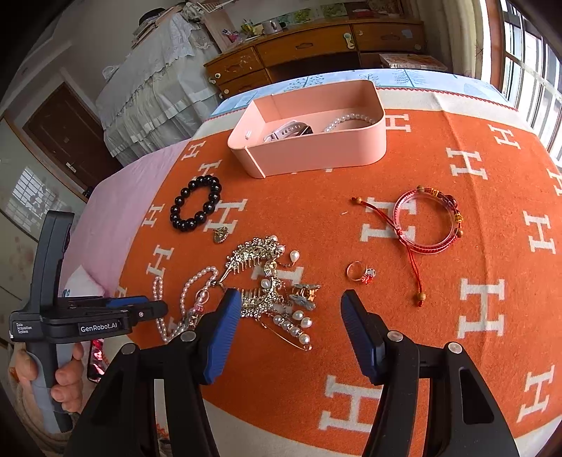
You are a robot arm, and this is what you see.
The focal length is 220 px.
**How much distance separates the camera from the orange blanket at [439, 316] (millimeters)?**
Maybe 120 millimeters.

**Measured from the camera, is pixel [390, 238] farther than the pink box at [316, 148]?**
No

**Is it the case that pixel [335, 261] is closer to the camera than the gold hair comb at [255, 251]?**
Yes

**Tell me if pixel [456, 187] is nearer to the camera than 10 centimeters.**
No

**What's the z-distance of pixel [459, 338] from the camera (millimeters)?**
Estimated at 106 millimeters.

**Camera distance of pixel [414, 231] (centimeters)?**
I'd estimate 15.5 centimeters.

